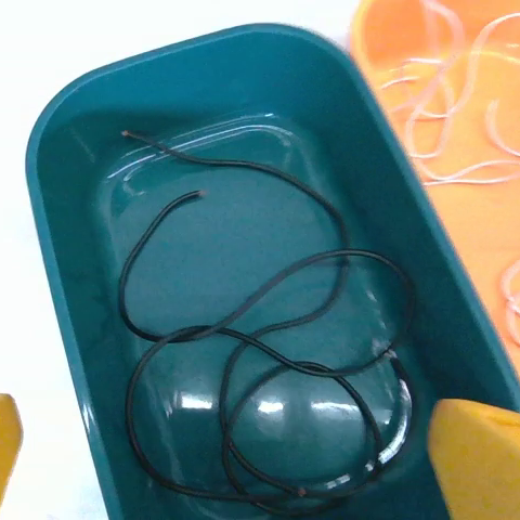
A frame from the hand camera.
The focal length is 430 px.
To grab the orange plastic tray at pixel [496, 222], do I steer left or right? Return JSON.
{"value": "right"}
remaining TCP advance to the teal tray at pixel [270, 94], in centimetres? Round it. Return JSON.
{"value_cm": 19}
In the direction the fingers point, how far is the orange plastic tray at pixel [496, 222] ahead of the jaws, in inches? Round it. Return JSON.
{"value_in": 7}
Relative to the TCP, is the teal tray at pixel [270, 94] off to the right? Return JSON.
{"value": true}
